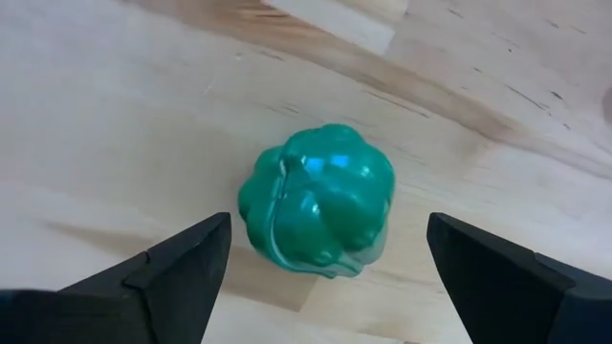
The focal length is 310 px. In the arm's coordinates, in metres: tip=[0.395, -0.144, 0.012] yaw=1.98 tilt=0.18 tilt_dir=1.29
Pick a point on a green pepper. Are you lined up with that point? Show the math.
Green pepper: at (317, 200)
Spot straight below the gripper: (337, 228)
Error right in the picture ≈ -0.008 m
Error up in the picture ≈ 0.021 m
Picture right, in the arm's axes = (cos(yaw), sin(yaw)) = (cos(1.98), sin(1.98)) = (-0.398, 0.917)
Picture up, in the arm's axes = (-sin(yaw), cos(yaw)) = (-0.917, -0.398)
Move = error right * picture right + error up * picture up = -0.008 * (-0.398, 0.917) + 0.021 * (-0.917, -0.398) = (-0.016, -0.016) m
Target = tip + move = (0.395, -0.144) + (-0.016, -0.016) = (0.379, -0.160) m
Distance to move = sqrt((-0.016)^2 + (-0.016)^2) = 0.023 m
Lined up (within 0.02 m)? 0.023 >= 0.02, so no
